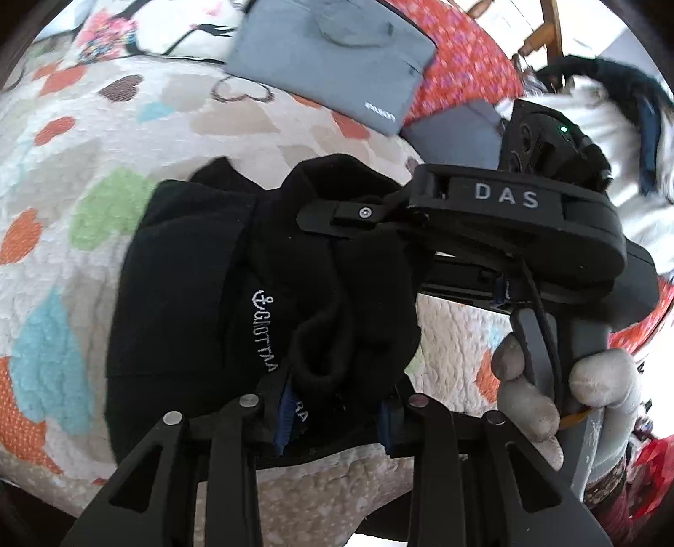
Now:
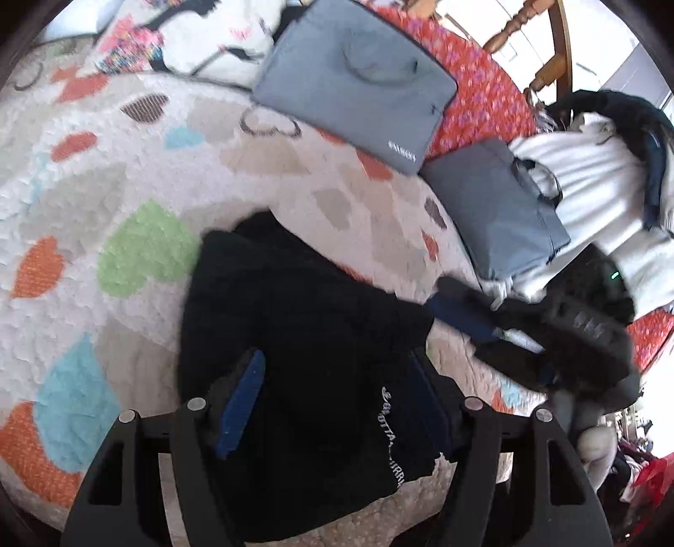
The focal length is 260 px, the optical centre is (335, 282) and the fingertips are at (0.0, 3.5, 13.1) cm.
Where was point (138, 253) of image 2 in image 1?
[106, 211]
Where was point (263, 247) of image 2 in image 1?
[210, 188]
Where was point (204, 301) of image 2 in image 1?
[145, 241]
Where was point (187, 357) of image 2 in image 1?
[126, 294]
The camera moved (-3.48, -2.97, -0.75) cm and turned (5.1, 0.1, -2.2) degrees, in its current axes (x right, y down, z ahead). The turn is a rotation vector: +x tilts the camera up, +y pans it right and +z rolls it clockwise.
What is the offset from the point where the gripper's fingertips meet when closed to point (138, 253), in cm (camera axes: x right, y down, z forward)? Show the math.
Match in image 1: (106, 211)
Lens distortion: too large to triangulate
Depth by eye ≈ 15.8 cm
Right of the camera ≈ -15.2 cm
Down from the camera ≈ -2.3 cm
From the fingertips = (right, down, depth) - fingertips = (-15.2, -2.3, 15.8) - (0.0, 3.5, 13.1) = (-15.2, -5.8, 2.7) cm
Between the fingers? no
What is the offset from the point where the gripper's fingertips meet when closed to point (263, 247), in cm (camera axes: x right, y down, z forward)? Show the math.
Match in image 1: (210, 188)
Lens distortion: too large to triangulate
Depth by eye ≈ 18.0 cm
Right of the camera = (x - centre x) * depth / focal length = (263 - 335) * 18.0 / 260 = -5.0 cm
Down from the camera = (y - centre y) * depth / focal length = (247 - 282) * 18.0 / 260 = -2.4 cm
From the fingertips = (right, down, depth) - fingertips = (-5.0, -2.4, 18.0) - (0.0, 3.5, 13.1) = (-5.0, -5.9, 4.9) cm
Between the fingers? no
